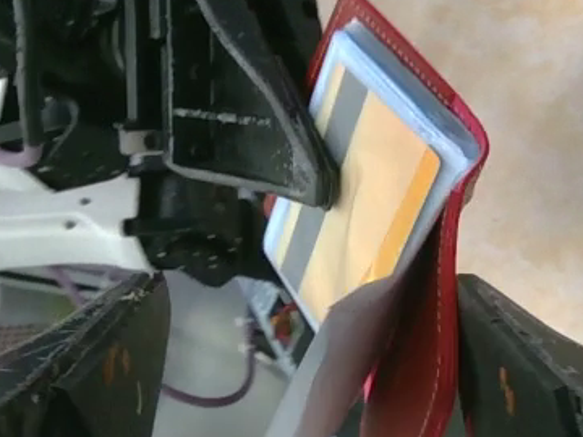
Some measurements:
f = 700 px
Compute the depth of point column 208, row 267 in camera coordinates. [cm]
The depth is 52 centimetres.

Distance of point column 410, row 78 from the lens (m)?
Close to 0.20 metres.

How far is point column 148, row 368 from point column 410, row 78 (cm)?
11 centimetres

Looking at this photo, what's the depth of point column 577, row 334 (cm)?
36 centimetres.

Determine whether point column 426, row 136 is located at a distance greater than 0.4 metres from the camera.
nope

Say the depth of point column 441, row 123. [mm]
Depth: 184 millimetres.

